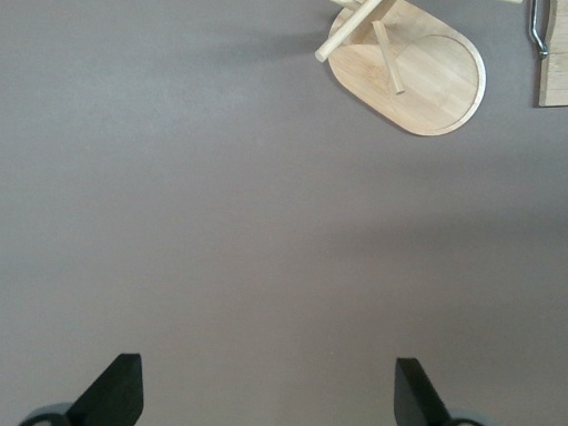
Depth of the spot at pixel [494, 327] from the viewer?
0.631 m

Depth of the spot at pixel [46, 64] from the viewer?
0.577 m

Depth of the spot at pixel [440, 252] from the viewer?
0.611 m

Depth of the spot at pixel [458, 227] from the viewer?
0.603 m

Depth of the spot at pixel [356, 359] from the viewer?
0.650 m

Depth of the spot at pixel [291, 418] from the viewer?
0.674 m

